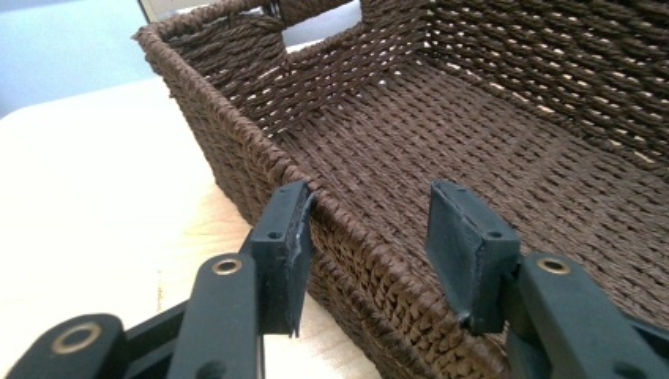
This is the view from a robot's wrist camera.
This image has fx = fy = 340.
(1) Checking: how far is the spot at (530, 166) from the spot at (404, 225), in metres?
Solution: 0.112 m.
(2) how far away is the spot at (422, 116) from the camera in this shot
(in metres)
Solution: 0.300 m.
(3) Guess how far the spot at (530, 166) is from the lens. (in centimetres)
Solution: 25.7 cm.
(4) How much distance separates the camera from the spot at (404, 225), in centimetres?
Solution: 23.1 cm.
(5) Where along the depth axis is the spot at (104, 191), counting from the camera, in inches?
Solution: 11.0 in.
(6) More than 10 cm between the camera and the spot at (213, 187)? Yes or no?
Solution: Yes.
